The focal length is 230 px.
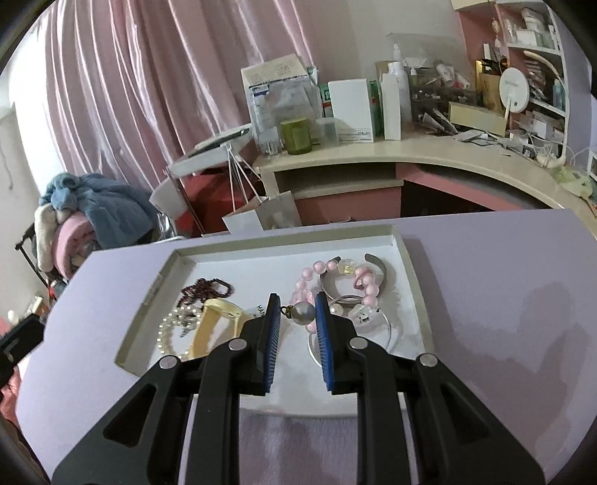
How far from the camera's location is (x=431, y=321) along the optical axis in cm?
16.8

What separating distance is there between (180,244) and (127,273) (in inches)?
4.80

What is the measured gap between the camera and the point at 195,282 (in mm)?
275

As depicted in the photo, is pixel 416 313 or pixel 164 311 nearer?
pixel 416 313

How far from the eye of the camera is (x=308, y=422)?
130 millimetres

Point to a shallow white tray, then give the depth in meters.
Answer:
[144, 317], 0.220 meters

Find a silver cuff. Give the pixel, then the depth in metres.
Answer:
(377, 263), 0.227 metres

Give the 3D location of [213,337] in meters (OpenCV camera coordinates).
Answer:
(-0.084, 0.095, 0.205)

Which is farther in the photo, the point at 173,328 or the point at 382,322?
the point at 173,328

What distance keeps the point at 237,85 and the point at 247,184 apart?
49.6 centimetres

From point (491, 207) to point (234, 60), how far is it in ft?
3.258

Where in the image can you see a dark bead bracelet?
(205, 289)

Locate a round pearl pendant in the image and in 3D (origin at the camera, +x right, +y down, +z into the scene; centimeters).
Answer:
[302,312], at (0.3, 3.8, 12.0)

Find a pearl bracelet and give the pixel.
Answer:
(168, 332)

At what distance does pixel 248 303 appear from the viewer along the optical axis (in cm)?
23.1

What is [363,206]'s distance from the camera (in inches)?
24.98

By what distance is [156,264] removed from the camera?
332mm

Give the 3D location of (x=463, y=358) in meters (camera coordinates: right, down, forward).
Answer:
(0.134, 0.094, 0.132)

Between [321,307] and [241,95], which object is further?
[241,95]

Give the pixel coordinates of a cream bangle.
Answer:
[209, 327]

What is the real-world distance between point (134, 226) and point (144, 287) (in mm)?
803

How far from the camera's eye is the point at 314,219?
0.670m

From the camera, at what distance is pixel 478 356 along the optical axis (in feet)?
0.419
